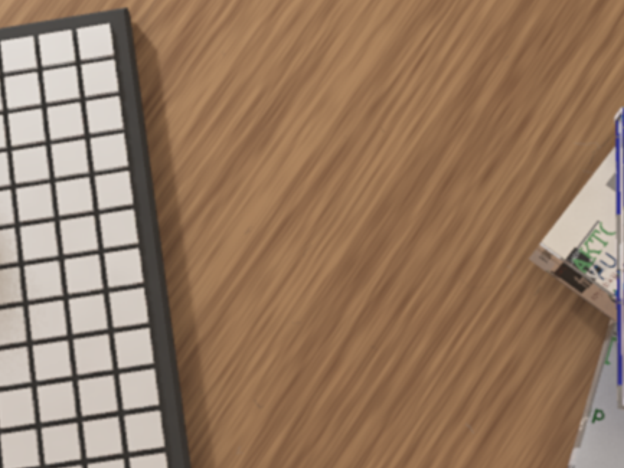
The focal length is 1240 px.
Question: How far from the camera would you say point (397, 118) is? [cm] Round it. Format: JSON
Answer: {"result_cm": 61}

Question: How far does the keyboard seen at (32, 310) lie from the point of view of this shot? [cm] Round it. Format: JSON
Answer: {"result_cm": 57}

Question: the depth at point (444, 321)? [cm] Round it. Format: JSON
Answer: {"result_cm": 58}

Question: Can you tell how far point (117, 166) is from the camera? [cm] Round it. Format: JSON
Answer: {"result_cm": 58}

